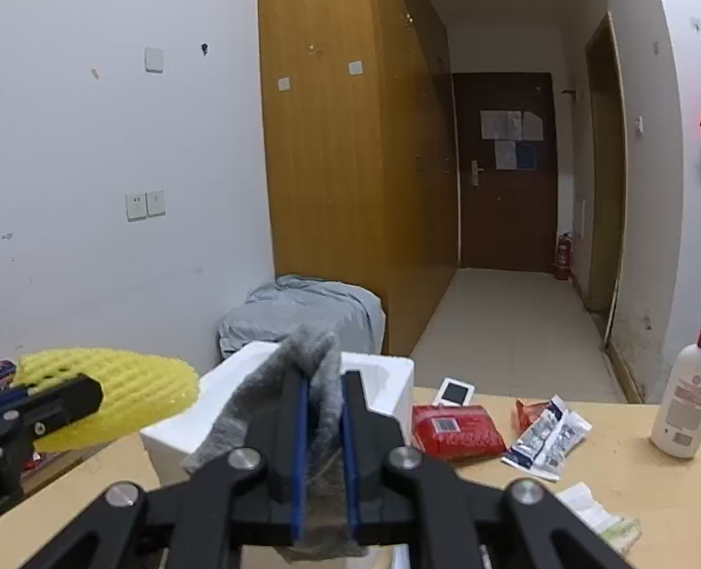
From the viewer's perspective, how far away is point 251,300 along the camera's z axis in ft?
5.89

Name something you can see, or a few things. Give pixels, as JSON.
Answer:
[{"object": "counter", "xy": [681, 519]}]

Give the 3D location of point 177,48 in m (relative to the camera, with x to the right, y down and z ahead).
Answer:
(-0.646, -0.904, 1.228)

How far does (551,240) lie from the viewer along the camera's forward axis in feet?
12.24

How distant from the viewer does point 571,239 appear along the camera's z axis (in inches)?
139.30

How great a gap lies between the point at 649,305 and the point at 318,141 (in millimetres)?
1738

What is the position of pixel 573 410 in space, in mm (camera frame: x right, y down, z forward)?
(330, 184, 502)

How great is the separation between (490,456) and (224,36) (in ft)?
5.93

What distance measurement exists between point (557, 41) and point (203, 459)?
446.0 cm

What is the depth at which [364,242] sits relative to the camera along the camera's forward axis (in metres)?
1.79

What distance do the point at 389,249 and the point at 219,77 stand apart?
108.2cm

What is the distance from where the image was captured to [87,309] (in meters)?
1.03

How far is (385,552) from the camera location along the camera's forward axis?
0.32 meters

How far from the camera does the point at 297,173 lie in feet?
5.97

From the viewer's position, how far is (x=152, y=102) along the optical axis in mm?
1175

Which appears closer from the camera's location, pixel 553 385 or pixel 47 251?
pixel 47 251

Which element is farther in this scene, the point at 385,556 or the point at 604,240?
the point at 604,240

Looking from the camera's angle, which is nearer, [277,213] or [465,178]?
[277,213]
